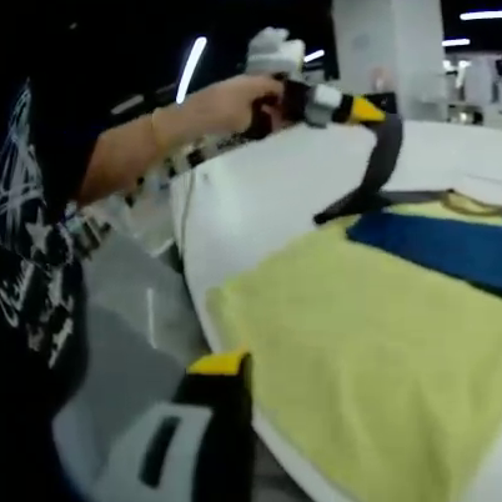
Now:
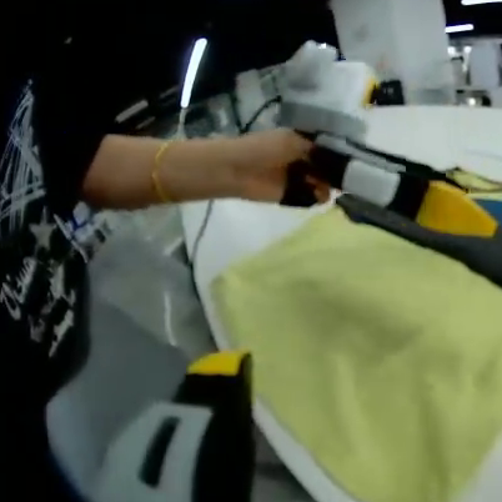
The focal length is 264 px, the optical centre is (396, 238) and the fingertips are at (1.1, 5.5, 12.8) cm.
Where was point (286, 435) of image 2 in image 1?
[285, 443]
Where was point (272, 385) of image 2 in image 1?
[270, 395]
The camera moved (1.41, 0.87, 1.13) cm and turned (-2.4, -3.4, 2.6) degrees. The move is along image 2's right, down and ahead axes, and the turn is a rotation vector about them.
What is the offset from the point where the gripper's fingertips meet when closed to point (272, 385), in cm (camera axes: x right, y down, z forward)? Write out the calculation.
In image 1: (270, 395)
Lens distortion: noticeable, but triangulation still works here
Corrected for the turn = (270, 395) rotated by (2.4, 3.4, -2.6) degrees = (298, 382)
Disparity in x = 298 − 272 = 26 px
Pixels from centre = 298 − 396 = -98 px
Depth = (focal length × move right − pixels from centre × move ahead) / disparity = (264 × 1.41 − (-98) × 1.13) / 26 = (372.24 − (-110.74)) / 26 = 482.98 / 26 = 18.6 cm
Right of the camera ≈ -10.8 cm
Down from the camera ≈ 12.8 cm
Offset = (right, down, depth) − fingertips = (-10.8, 12.8, 18.6) − (1.1, 5.5, 12.8) = (-11.9, 7.3, 5.8) cm
Between the fingers? no
